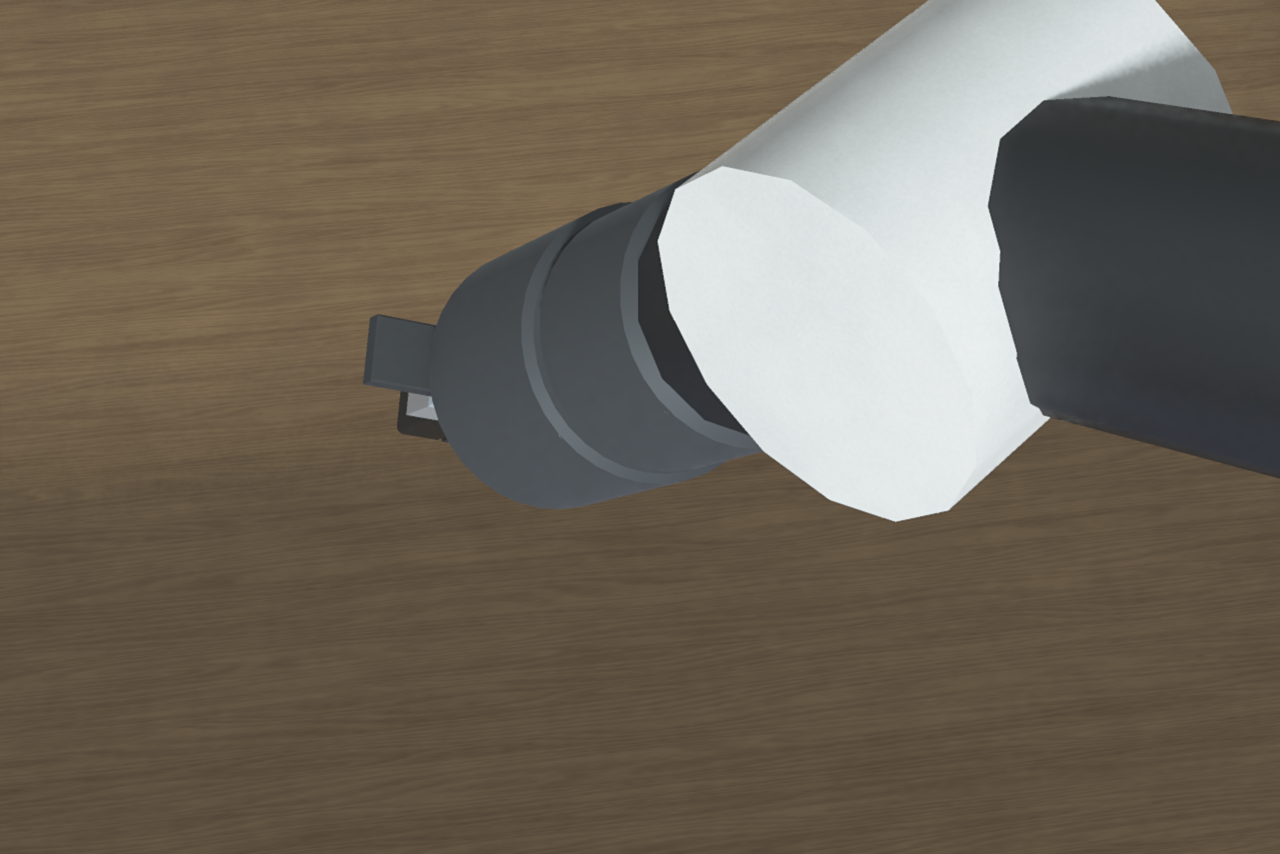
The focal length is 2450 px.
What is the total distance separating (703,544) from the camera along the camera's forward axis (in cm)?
192.3

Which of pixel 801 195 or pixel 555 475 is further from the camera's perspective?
pixel 555 475

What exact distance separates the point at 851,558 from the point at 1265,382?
1.564m

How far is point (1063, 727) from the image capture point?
1820mm

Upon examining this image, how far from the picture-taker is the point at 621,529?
1.931 m

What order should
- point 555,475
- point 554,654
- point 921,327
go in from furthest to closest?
point 554,654
point 555,475
point 921,327

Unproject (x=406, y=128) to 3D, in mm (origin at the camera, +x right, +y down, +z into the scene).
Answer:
(-211, -270, 2216)

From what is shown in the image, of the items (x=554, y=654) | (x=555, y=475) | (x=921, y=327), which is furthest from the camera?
(x=554, y=654)

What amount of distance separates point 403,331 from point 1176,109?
0.223 m

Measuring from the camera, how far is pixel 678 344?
1.544ft

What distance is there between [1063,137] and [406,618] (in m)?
1.514

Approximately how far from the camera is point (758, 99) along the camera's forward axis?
2.247 meters

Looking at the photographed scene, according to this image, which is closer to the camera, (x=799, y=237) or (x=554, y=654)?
(x=799, y=237)

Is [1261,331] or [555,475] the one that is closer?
[1261,331]

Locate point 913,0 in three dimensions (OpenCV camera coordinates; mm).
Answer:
(261, -408, 2338)

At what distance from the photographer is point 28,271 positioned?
2.097 metres

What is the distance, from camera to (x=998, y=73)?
0.407 m

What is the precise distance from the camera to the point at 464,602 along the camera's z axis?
188.4 centimetres

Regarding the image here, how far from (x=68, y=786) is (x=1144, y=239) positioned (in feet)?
4.971

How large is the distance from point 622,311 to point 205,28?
189.3cm

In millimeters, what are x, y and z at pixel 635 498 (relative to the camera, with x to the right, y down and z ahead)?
(-4, 57, 1951)

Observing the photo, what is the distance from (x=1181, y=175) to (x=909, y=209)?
43 mm

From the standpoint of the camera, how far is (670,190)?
0.490 m
